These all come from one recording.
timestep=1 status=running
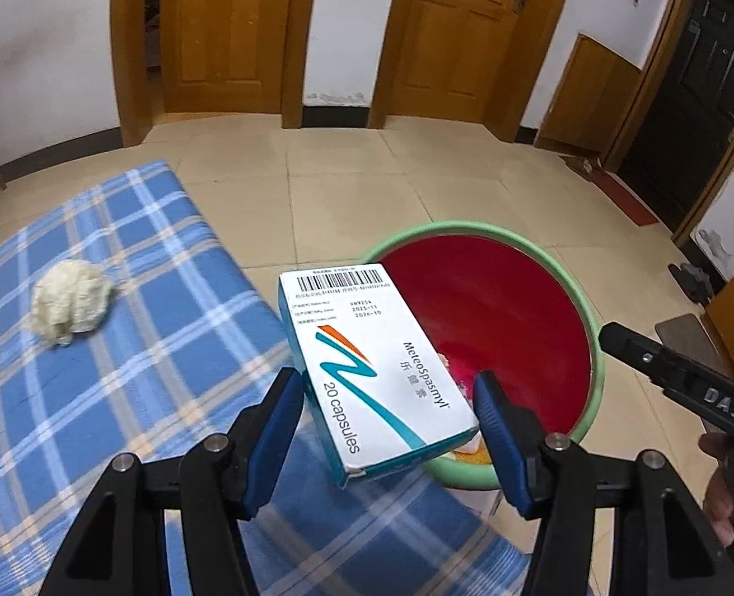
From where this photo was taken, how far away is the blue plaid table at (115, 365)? about 0.17 m
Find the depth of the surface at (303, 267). about 1.00 m
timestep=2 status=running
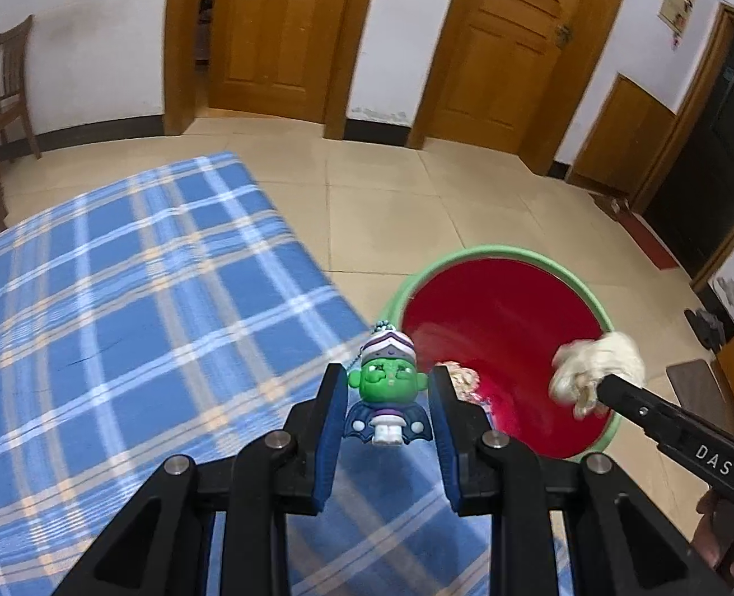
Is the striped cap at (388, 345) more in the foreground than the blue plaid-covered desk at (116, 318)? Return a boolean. true
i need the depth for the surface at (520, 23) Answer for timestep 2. about 1.35 m
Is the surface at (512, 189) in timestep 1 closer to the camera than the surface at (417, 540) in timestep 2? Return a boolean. false
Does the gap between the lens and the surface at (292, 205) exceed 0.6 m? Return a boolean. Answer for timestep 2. true
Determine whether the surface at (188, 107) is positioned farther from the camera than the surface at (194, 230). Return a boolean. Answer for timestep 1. true
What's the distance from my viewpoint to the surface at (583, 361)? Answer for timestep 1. about 0.26 m
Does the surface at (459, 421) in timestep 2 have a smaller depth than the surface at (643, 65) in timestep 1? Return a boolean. true
